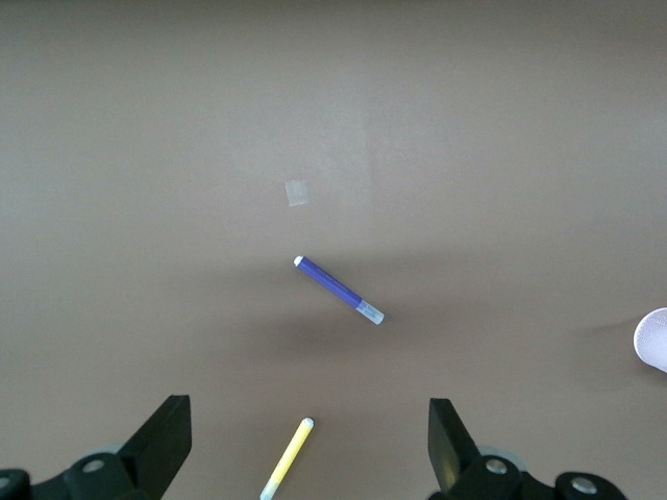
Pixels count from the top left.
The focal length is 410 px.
Does aligning the hand with the yellow pen at <287, 459> involve moving right? (yes/no)
No.
fingertips to the yellow pen at <287, 459>, forward component along the tool axis only?
13.9 in.
Quick one: lateral offset from the jaws to the purple pen at <339, 291>?
Right 0.5 in.
If the end effector travels 25 in straight along where it's pointed, does it stop short of the purple pen at <339, 291>? (yes/no)
No.
